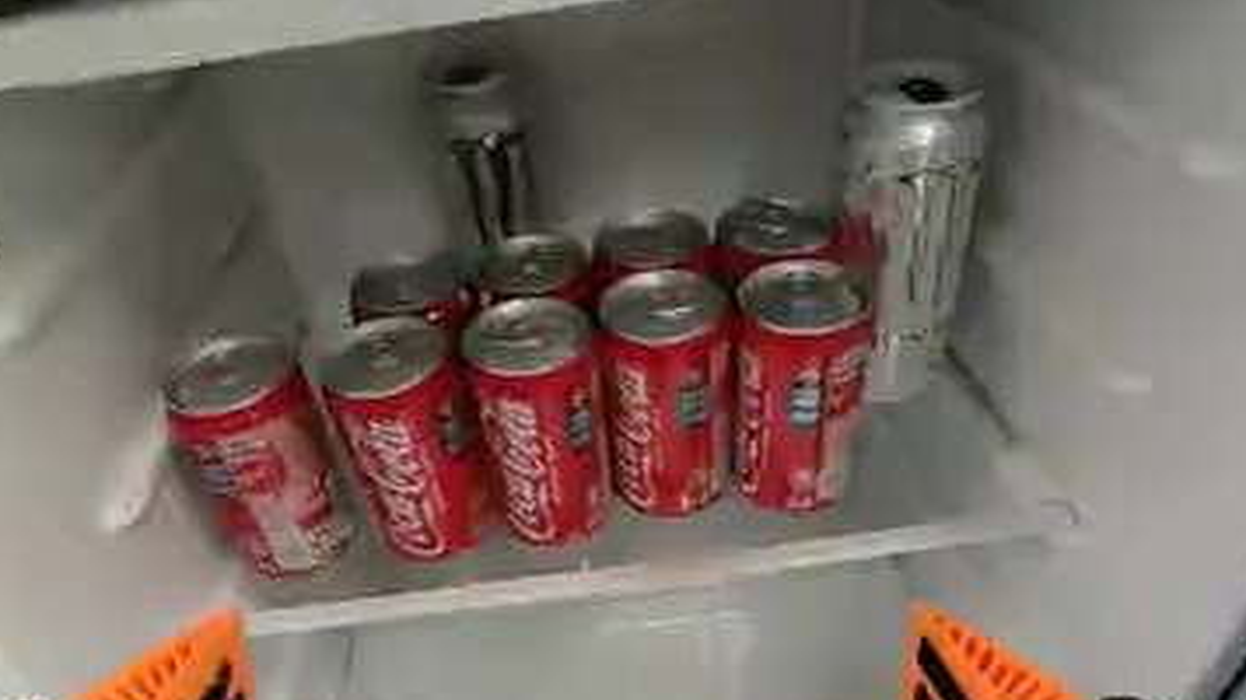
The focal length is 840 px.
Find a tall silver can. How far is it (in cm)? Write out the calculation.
Location: (911, 222)
Edges: (915, 61), (915, 393)
Apparent size = 393 − 61 = 332 px
True size ≈ 15.6 cm
Depth = focal length × true size / apparent size = 840 × 15.6 / 332 = 39.5 cm
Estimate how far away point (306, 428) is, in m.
0.356
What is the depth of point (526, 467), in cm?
35.2
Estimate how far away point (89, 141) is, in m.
0.332
